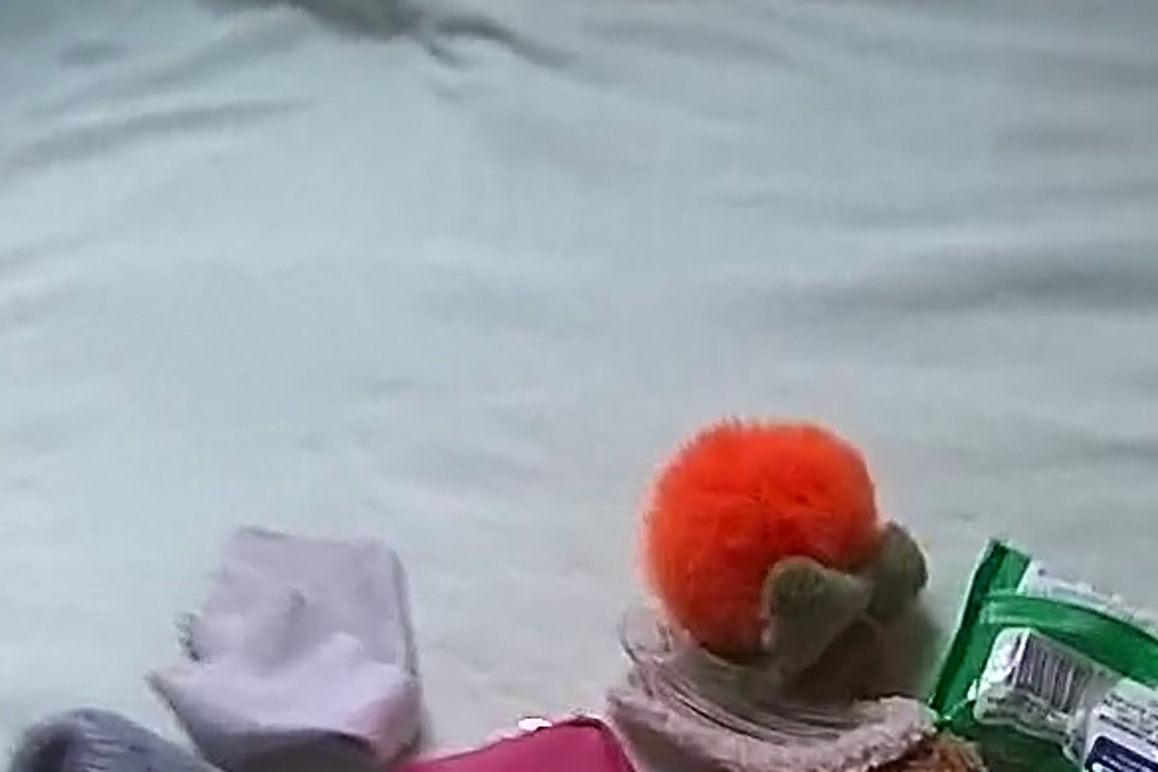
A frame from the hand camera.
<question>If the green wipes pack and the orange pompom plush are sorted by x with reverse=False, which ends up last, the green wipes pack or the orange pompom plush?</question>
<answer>the green wipes pack</answer>
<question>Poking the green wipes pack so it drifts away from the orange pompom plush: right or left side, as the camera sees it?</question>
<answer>left</answer>
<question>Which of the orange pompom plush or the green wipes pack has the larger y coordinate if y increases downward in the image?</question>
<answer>the green wipes pack</answer>
